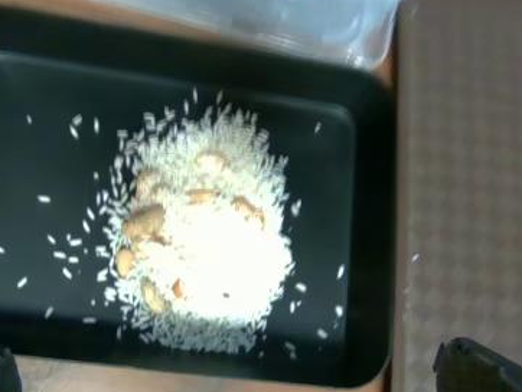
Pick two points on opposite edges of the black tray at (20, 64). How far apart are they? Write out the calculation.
Real span ≈ 20.2 cm
Edges: (119, 363), (155, 35)
Span in pixels = √((155 − 119)² + (363 − 35)²) = 330 px
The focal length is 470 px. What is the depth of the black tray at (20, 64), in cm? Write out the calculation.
Distance = focal length × real span ÷ span in pixels = 470 × 20.2 ÷ 330 = 28.8 cm
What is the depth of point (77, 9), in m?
0.31
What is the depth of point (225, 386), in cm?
27.3
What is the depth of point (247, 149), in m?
0.30
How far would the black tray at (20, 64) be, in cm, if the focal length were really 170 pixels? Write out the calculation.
Distance = focal length × real span ÷ span in pixels = 170 × 20.2 ÷ 330 = 10.4 cm
